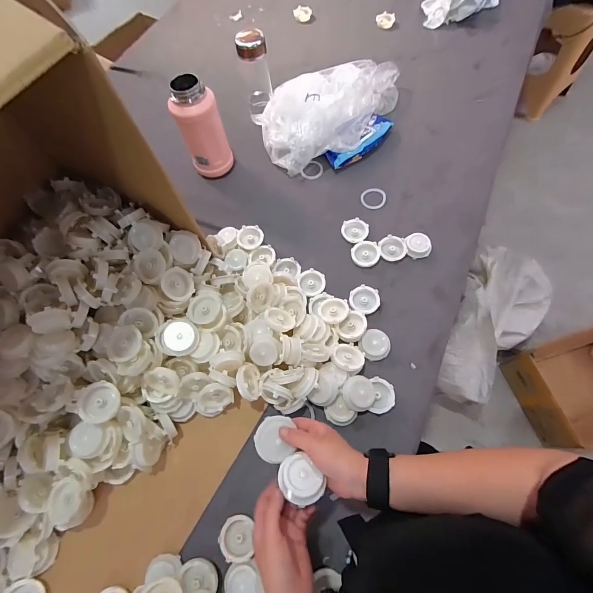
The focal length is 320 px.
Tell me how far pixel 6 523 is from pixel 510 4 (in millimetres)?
1817

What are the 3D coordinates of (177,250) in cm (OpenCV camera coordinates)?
(-21.2, -8.2, 57.4)

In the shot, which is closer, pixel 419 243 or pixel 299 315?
pixel 299 315

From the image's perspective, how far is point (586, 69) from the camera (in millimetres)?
1754

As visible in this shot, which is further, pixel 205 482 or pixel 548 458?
pixel 205 482

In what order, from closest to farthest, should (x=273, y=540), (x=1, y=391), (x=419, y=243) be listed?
(x=273, y=540), (x=1, y=391), (x=419, y=243)

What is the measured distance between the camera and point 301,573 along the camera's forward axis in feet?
1.136

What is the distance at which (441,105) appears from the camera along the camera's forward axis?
2.907 feet

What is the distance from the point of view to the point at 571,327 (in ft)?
4.885

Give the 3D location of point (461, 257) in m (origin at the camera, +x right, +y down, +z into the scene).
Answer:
(0.347, -0.082, 0.681)

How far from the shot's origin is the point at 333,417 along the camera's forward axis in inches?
22.05

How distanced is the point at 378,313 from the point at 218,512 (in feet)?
1.451

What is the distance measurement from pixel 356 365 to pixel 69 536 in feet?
1.774

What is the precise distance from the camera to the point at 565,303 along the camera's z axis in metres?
1.476

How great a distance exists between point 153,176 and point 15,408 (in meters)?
0.428

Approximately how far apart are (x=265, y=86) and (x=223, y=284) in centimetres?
57.7

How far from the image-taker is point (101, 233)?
55.2 centimetres

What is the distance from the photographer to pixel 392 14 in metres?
1.045

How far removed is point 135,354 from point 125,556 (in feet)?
1.124

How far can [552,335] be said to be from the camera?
149.7cm

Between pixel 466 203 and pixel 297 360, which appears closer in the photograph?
pixel 297 360

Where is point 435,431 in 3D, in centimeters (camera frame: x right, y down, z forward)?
(51.0, 49.4, 118.3)

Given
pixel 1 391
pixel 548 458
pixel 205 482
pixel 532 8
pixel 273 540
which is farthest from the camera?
pixel 532 8
